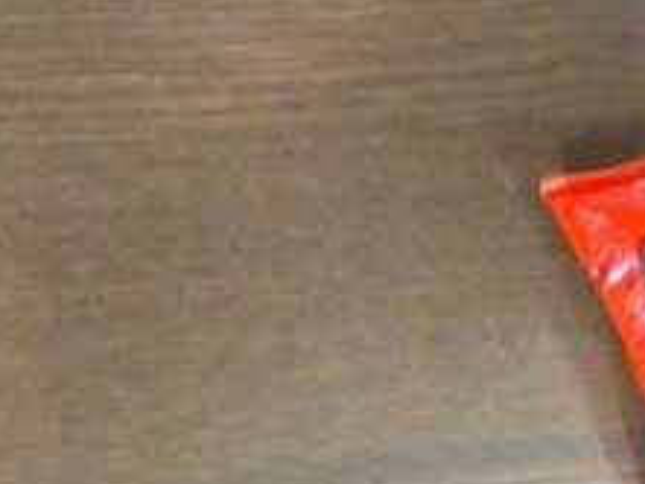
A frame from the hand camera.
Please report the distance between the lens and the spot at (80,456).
approximately 32.9cm
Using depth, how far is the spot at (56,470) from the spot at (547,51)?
approximately 23.5cm
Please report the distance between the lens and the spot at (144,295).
approximately 33.4cm
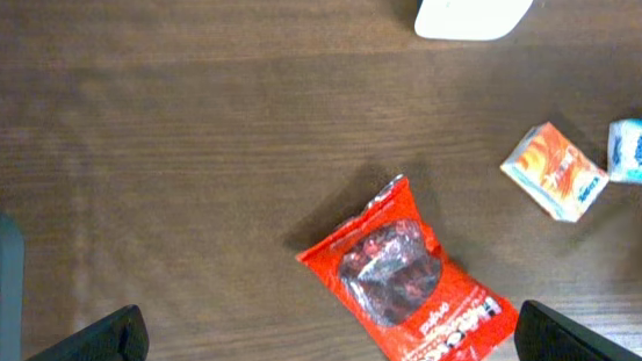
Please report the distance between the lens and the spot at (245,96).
approximately 35.2cm
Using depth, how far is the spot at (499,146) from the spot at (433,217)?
approximately 9.3cm
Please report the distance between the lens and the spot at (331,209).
approximately 34.1cm
